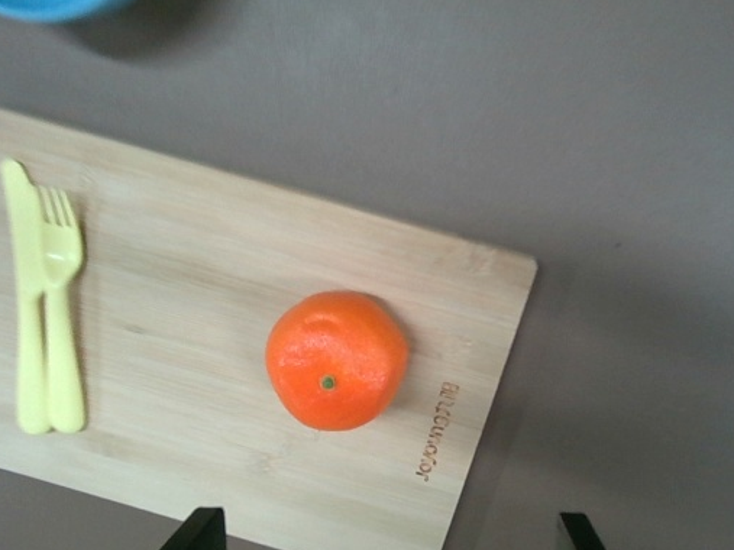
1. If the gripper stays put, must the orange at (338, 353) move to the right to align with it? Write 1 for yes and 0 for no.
1
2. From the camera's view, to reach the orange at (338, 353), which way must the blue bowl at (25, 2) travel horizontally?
right
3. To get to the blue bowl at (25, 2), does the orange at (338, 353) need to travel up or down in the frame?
up
